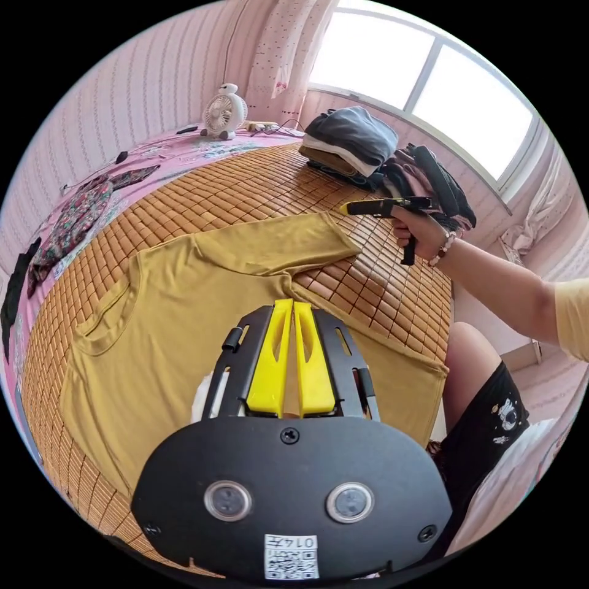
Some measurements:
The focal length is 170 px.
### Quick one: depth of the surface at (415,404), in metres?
0.222 metres

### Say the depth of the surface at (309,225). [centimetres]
36.1 centimetres

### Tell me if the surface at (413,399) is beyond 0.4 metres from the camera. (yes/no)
no

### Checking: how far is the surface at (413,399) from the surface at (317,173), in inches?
27.1 inches

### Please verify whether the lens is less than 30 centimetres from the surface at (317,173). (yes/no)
no

